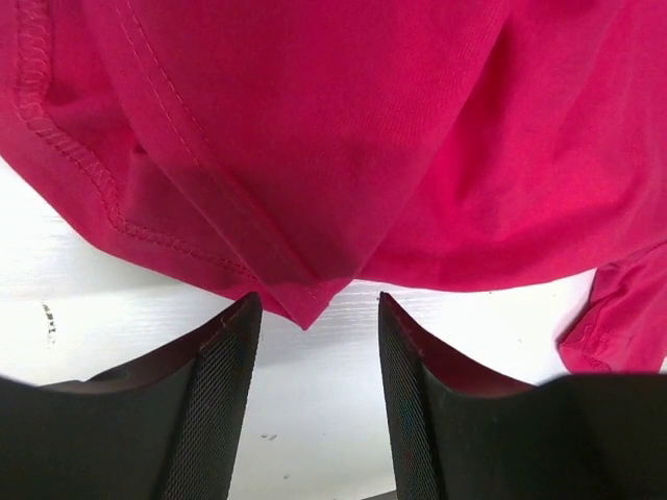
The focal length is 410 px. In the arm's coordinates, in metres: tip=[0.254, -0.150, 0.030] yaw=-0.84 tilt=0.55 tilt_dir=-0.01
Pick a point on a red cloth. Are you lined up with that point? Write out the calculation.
Red cloth: pixel (286, 150)
Spot straight below the gripper: (310, 289)
Offset right in the picture ~ -0.007 m
Offset up in the picture ~ 0.053 m
Picture right, in the arm's axes = (cos(yaw), sin(yaw)) = (cos(-0.84), sin(-0.84)) = (0.667, -0.745)
Picture up, in the arm's axes = (-sin(yaw), cos(yaw)) = (0.745, 0.667)
Move = offset right * picture right + offset up * picture up = -0.007 * (0.667, -0.745) + 0.053 * (0.745, 0.667) = (0.035, 0.041) m
Goal = tip + move = (0.254, -0.150) + (0.035, 0.041) = (0.289, -0.109) m
Distance to move = sqrt(0.035**2 + 0.041**2) = 0.054 m
Lined up (within 0.02 m)? 0.054 >= 0.02, so no
